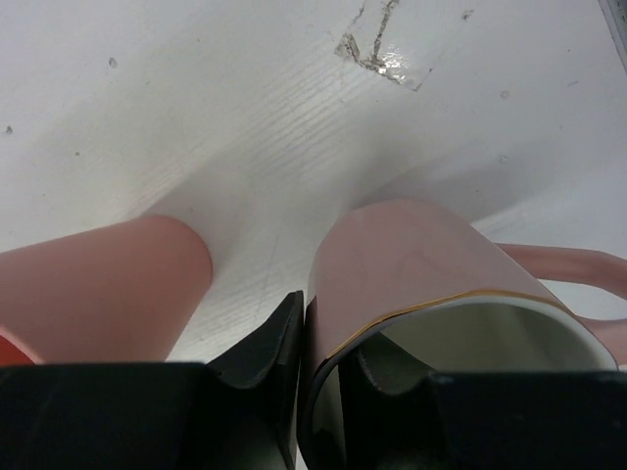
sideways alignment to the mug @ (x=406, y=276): 2.4 centimeters to the right
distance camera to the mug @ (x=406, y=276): 10.2 centimeters
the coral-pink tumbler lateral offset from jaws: 6.8 centimeters to the left
